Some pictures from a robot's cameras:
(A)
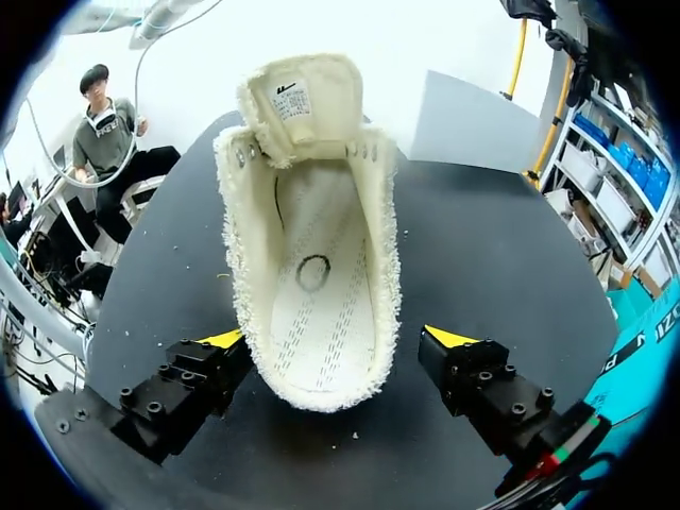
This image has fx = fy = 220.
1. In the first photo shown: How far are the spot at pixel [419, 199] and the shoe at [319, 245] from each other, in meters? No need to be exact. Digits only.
0.14
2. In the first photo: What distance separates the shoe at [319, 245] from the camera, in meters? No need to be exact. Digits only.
0.17
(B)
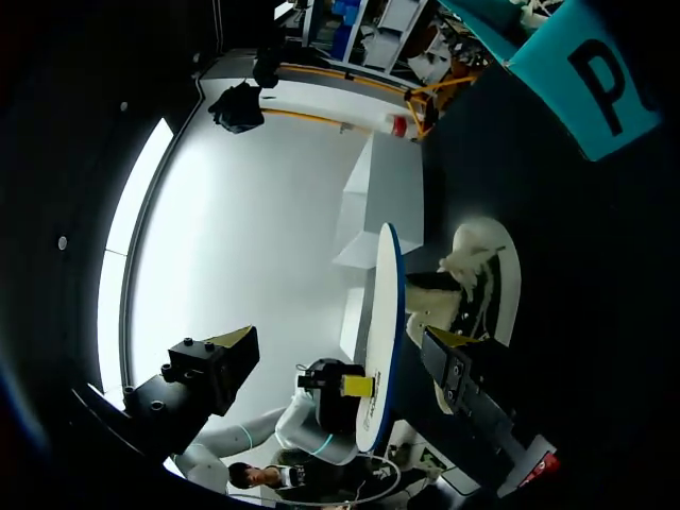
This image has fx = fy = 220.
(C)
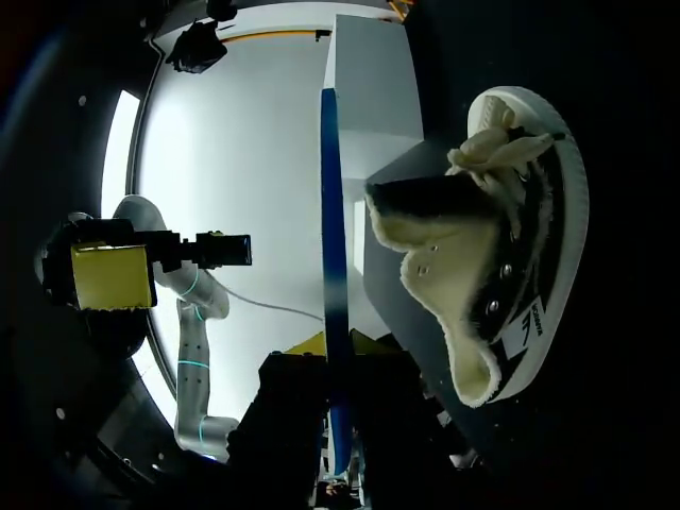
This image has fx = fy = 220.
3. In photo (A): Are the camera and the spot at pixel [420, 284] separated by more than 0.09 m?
Yes.
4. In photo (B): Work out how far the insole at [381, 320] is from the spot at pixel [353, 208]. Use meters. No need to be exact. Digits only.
0.69
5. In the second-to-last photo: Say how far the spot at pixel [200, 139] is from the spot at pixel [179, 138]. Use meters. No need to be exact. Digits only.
0.26
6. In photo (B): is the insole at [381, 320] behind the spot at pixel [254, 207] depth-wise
No.
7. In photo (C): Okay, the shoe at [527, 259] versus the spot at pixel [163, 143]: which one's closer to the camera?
shoe at [527, 259]
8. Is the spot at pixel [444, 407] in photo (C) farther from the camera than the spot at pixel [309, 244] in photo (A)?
Yes.
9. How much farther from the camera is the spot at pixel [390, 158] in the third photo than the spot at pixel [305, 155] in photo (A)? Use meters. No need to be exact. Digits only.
0.24
